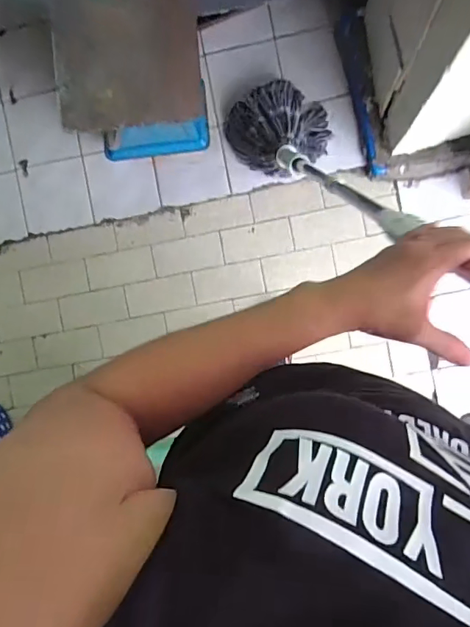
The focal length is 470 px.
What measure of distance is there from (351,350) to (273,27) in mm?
893

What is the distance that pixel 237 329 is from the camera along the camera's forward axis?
15.11 inches

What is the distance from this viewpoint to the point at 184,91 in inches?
41.65

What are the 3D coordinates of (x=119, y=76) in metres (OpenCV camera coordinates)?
(-0.246, -0.506, 1.039)

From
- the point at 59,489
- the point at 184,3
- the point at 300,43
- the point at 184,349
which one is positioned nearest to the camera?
the point at 59,489

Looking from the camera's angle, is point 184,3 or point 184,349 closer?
point 184,349

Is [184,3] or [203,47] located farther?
[203,47]

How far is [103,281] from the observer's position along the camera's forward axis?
1350mm

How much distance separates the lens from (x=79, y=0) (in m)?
1.016

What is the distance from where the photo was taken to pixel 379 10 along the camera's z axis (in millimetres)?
1136

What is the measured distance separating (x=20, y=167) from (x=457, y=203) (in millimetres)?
1198

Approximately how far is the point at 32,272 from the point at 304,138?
83.1 cm

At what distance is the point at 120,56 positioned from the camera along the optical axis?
3.410 ft

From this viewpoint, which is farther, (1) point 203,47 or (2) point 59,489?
(1) point 203,47

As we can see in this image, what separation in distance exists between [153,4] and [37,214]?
619 mm

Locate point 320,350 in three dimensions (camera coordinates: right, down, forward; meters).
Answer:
(0.231, 0.102, 1.271)

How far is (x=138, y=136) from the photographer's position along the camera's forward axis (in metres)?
1.269

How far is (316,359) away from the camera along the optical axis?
50.40 inches

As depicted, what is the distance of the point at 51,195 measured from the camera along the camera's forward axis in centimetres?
134.0

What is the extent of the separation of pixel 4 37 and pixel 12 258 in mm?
608

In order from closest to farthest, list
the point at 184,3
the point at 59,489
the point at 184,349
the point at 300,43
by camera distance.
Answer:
the point at 59,489 < the point at 184,349 < the point at 184,3 < the point at 300,43

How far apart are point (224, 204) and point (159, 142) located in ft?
0.773

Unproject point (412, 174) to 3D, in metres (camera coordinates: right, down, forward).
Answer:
(0.472, -0.369, 1.266)
